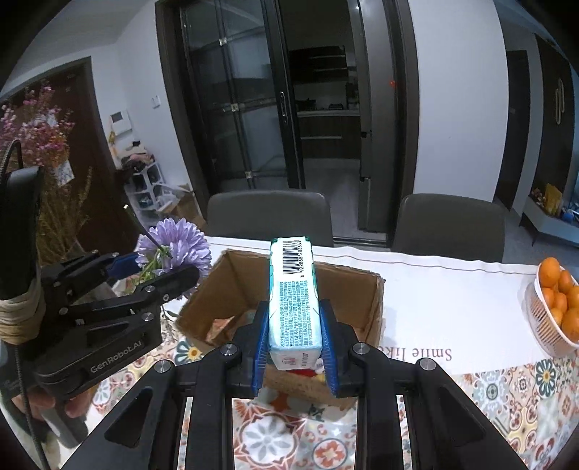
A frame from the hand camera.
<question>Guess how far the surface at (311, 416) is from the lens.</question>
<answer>25.9 centimeters, roughly.</answer>
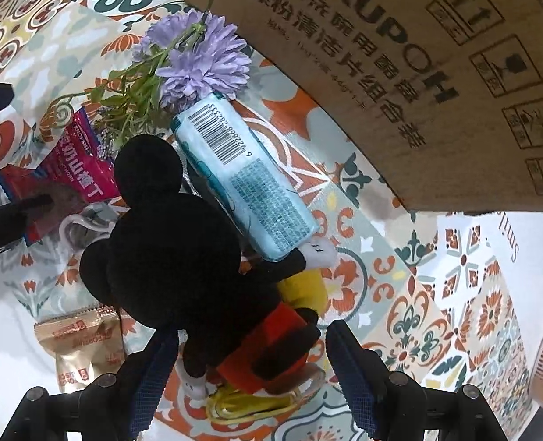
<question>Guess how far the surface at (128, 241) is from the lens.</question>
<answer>9.7 centimeters, roughly.</answer>
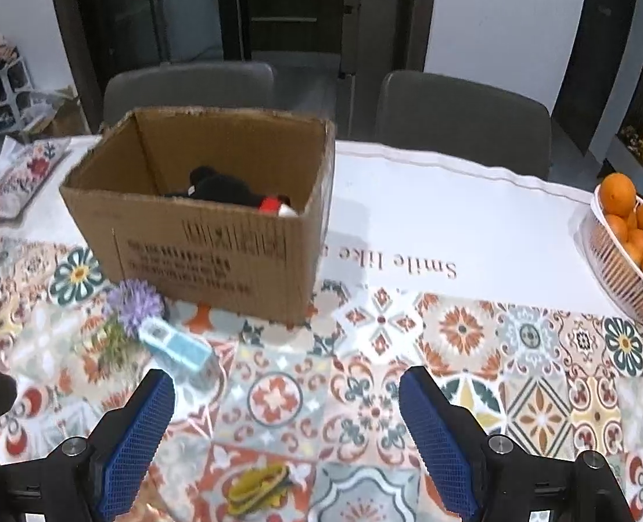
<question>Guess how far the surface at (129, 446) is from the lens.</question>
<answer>7.3 centimeters, roughly.</answer>
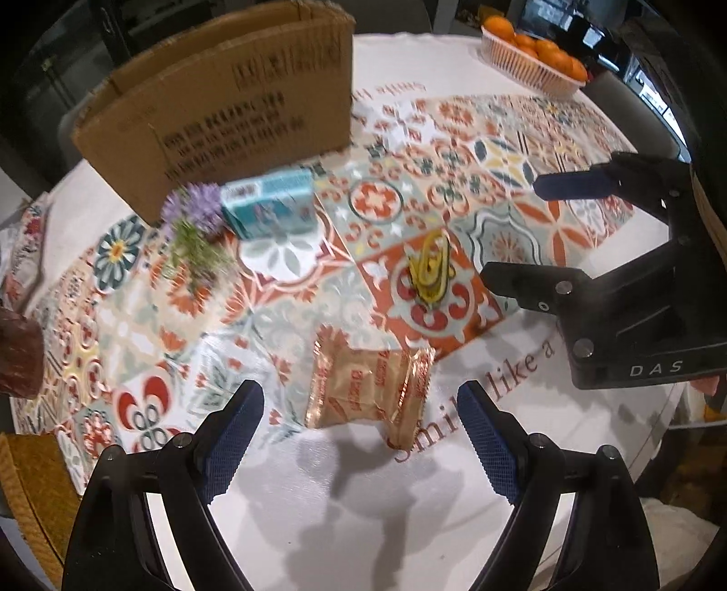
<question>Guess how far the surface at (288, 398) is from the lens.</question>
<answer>19.6 centimeters, roughly.</answer>
